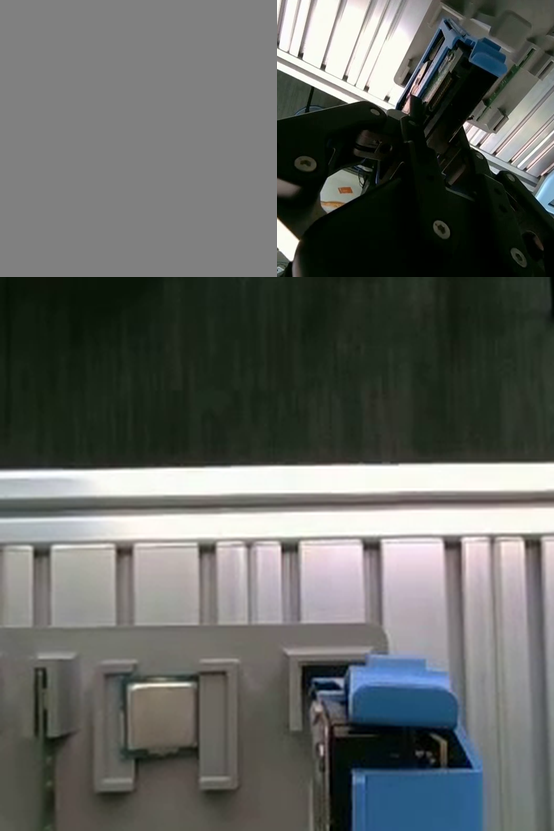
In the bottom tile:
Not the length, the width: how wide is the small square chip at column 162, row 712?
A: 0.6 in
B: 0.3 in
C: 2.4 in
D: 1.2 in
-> D
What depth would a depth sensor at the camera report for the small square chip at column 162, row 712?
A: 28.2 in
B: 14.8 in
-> B
